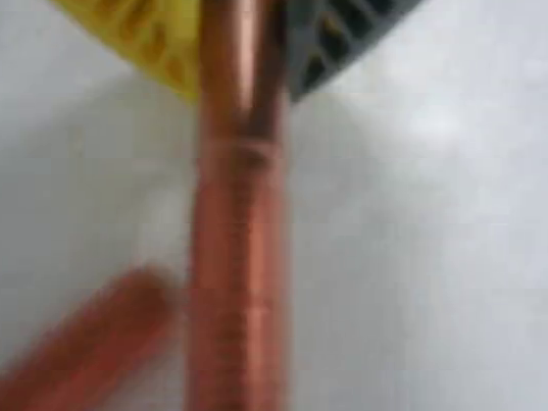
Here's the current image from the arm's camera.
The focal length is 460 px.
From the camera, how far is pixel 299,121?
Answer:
About 0.119 m
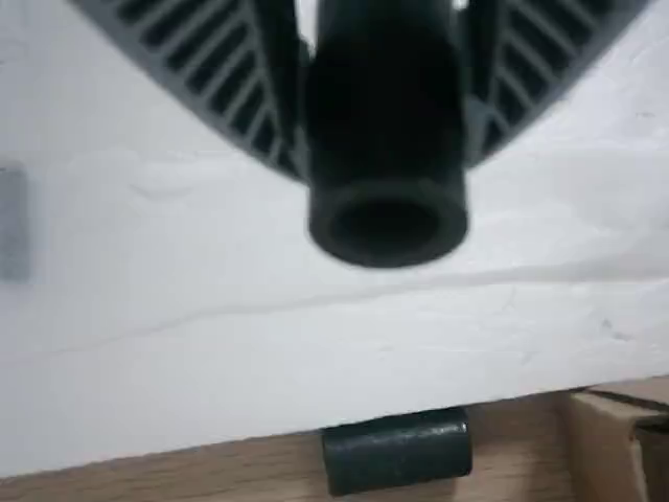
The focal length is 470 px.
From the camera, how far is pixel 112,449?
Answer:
About 0.278 m
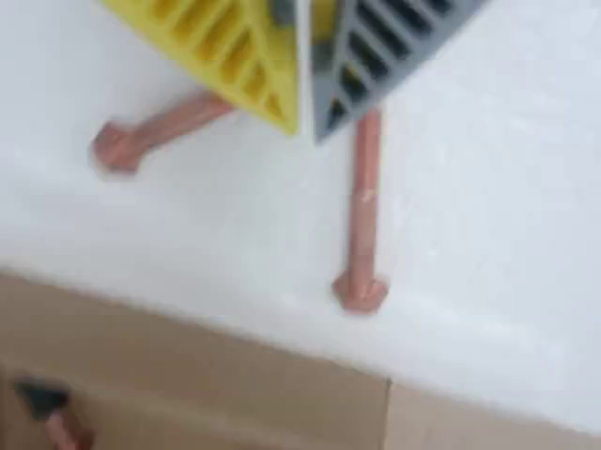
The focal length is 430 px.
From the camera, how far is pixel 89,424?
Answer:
About 0.213 m
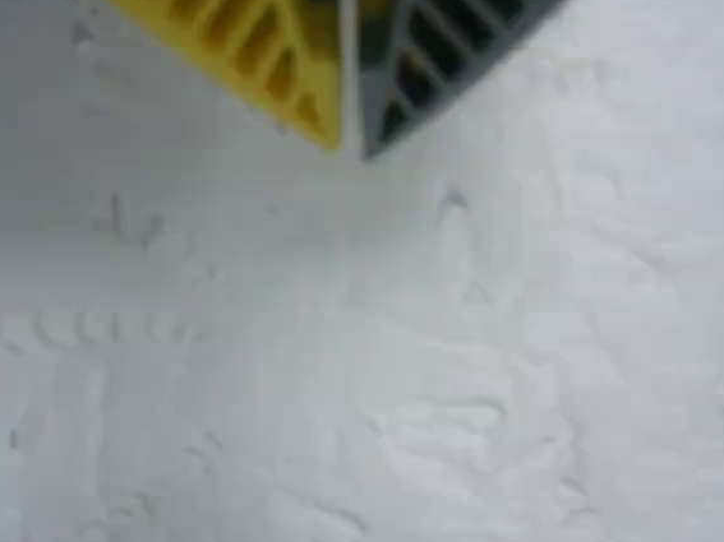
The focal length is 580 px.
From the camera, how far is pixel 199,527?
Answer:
About 0.146 m
